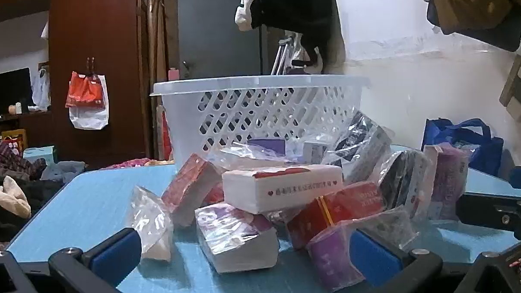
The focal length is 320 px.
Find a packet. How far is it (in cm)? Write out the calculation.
Location: (279, 192)
Edge pixels: (281, 167), (285, 209)
Span in the image = √((285 - 281)² + (209 - 167)²) = 42 px
Physical span ≈ 2.6 cm
Distance = focal length · physical span / span in the image = 320 · 2.6 / 42 = 19.8 cm
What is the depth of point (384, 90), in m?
1.182
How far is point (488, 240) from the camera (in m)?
0.210
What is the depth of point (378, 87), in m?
1.218
